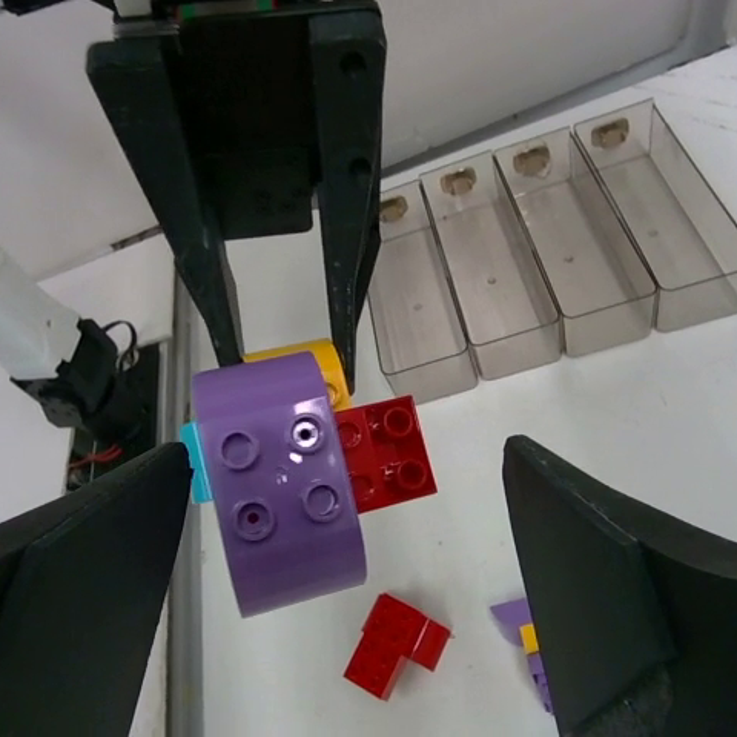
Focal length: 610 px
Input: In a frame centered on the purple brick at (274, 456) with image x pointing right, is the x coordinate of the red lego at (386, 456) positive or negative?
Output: positive
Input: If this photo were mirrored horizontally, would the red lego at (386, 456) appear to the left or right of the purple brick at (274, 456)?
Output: left
